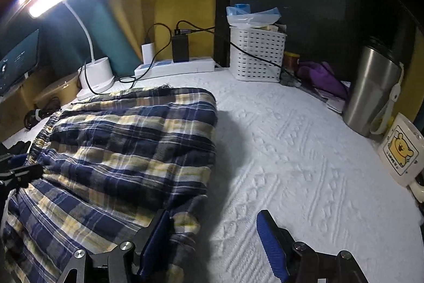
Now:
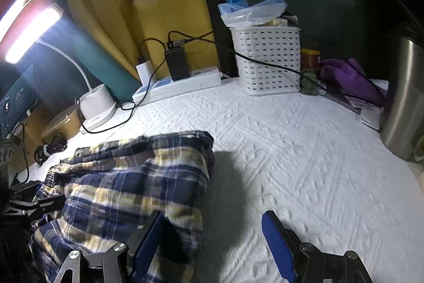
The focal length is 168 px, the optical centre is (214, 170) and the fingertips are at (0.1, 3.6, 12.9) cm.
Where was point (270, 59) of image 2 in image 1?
[259, 54]
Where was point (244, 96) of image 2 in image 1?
[234, 80]
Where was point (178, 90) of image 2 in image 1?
[177, 71]
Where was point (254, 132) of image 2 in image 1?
[243, 102]
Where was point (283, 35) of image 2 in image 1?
[273, 38]
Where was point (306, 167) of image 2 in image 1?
[283, 125]
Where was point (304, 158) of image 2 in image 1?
[282, 121]
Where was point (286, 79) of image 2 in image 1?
[269, 71]
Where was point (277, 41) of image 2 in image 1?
[267, 41]
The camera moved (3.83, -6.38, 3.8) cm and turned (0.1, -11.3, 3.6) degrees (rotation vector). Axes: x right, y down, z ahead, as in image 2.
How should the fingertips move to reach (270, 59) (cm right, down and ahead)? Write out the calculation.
In image 1: (259, 54)
Lens distortion: significant, but it mostly cancels in the depth
Corrected for the turn = (259, 54) rotated by (-0.1, 11.3, -3.6) degrees = (289, 42)
Parallax in x = 289 - 270 = 19 px
Pixels from centre = 289 - 214 = 75 px
Depth = (focal length * move right - pixels from centre * move ahead) / parallax = (168 * 3.83 - 75 * 3.8) / 19 = (643.44 - 285) / 19 = 358.44 / 19 = 18.9 cm
Right of the camera ≈ 7.8 cm
Down from the camera ≈ -15.8 cm
From the fingertips = (right, down, depth) - fingertips = (7.8, -15.8, 18.9) - (0.1, 3.6, 12.9) = (7.7, -19.4, 6.0) cm
Is that point where the fingertips would close? no
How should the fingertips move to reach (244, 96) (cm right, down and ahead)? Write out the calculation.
In image 1: (234, 80)
Lens distortion: too large to triangulate
Estimated depth ≈ 25.1 cm
Right of the camera ≈ 4.8 cm
Down from the camera ≈ -12.1 cm
From the fingertips = (right, down, depth) - fingertips = (4.8, -12.1, 25.1) - (0.1, 3.6, 12.9) = (4.7, -15.7, 12.2) cm
Is that point where the fingertips would close? no
